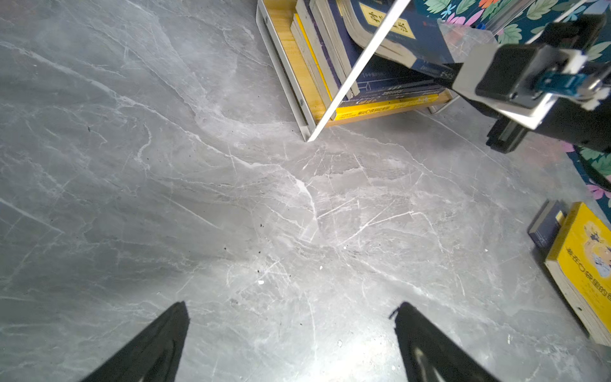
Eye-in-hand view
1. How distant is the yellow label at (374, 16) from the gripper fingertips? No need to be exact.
~29 cm
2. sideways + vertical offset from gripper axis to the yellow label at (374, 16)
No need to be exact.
right: 9 cm, up: 15 cm
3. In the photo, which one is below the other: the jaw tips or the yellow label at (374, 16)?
the jaw tips
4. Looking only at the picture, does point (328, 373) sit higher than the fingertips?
no
